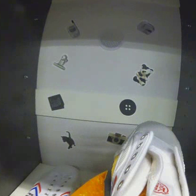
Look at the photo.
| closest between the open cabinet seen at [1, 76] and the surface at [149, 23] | The open cabinet seen at [1, 76]. |
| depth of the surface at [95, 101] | 0.356 m. |
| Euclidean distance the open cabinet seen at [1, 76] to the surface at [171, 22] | 0.402 m. |
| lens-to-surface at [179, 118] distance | 0.303 m. |
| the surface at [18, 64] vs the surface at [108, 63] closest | The surface at [18, 64]. |
